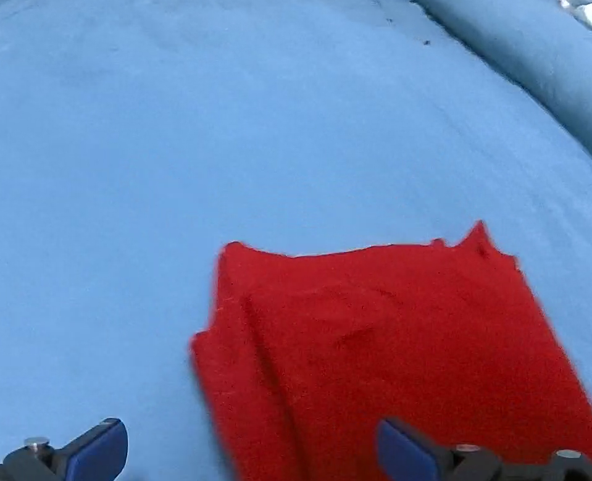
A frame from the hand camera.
the depth at point [195, 395]?
Depth: 0.203m.
What's the distance from my viewpoint to the red garment seen at [387, 360]?
I'd estimate 0.213m.
How far is point [62, 315] from where the picture was taken?
The depth is 0.218m.
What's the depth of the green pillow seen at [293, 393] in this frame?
I don't see any green pillow in this image.
